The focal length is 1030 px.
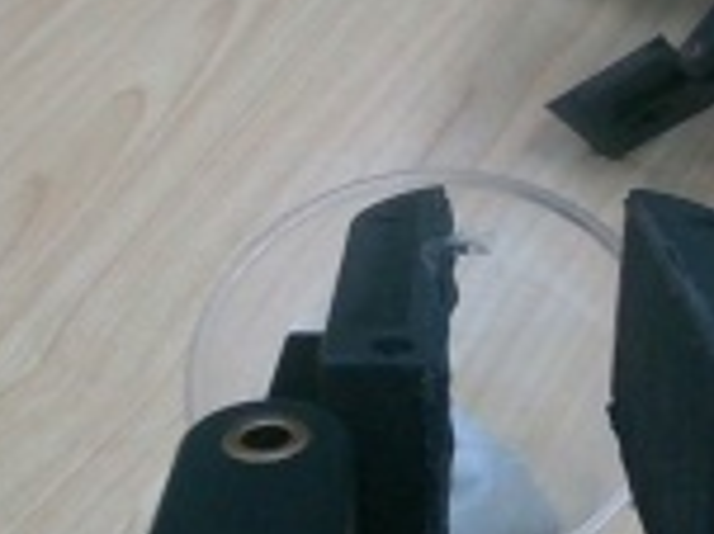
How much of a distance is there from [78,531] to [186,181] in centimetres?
10.7

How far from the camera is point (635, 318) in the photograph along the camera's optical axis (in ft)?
0.333

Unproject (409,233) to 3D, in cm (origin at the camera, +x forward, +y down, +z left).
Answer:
(10.1, -0.3, -0.5)

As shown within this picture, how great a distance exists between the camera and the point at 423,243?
9.8cm

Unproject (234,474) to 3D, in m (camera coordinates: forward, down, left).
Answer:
(0.071, 0.014, 0.008)

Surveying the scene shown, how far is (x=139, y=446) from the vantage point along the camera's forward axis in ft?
0.832

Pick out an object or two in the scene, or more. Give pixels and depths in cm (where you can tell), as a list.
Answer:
- wooden table (30, 35): 35.1 cm
- clear plastic cup (262, 267)

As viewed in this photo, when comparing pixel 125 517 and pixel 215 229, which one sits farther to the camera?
pixel 215 229

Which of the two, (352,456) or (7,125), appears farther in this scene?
(7,125)

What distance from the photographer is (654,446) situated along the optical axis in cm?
9.3

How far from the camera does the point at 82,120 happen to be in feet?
1.064

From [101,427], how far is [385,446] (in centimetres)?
19.2

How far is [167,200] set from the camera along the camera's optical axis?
0.984ft

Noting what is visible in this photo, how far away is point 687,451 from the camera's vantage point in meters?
0.084

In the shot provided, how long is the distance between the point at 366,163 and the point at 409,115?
2.2cm

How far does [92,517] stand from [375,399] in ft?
0.603

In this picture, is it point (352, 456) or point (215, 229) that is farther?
point (215, 229)

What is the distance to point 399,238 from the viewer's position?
0.099 metres
